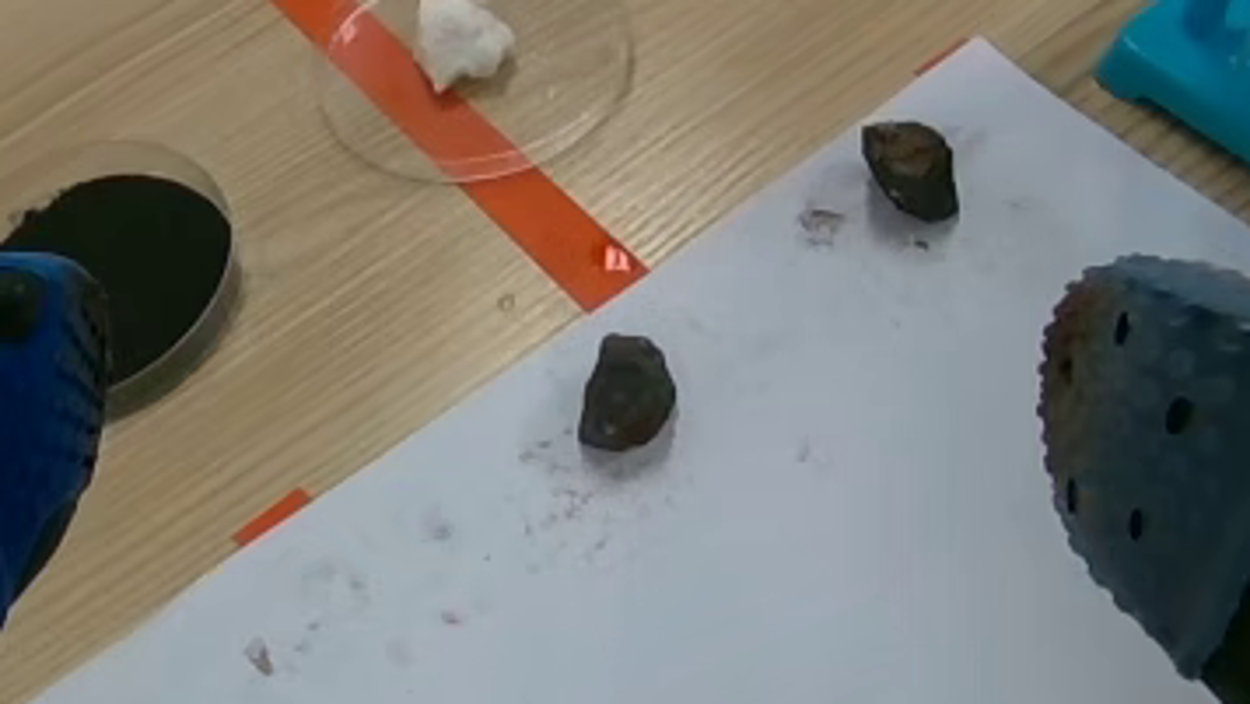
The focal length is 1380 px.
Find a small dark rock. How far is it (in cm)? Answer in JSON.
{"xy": [632, 390], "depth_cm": 30.8}
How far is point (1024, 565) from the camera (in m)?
0.289
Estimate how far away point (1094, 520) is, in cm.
10.8
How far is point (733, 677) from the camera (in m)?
0.284
